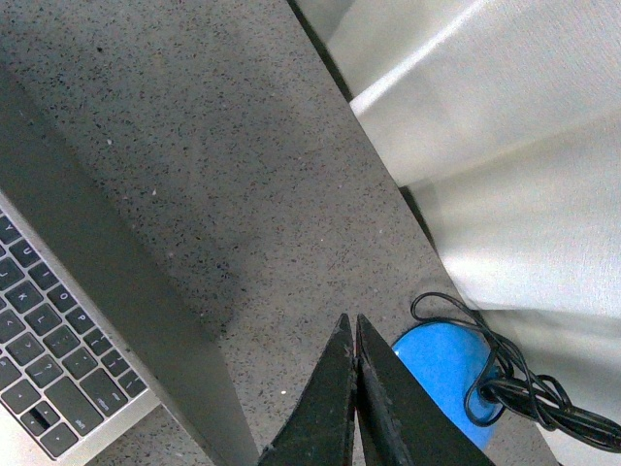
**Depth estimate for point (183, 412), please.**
10.9cm

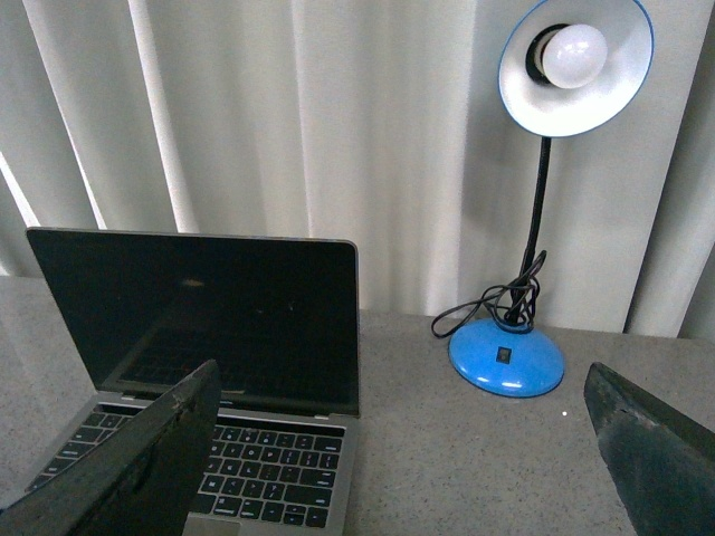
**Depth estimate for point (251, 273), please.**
37.4cm

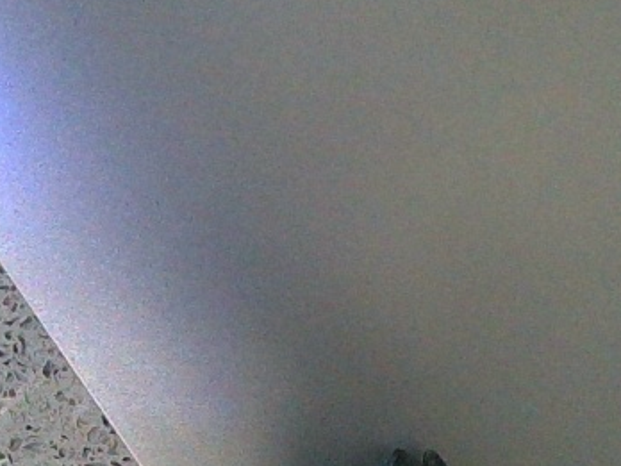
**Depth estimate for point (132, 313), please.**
13.3cm

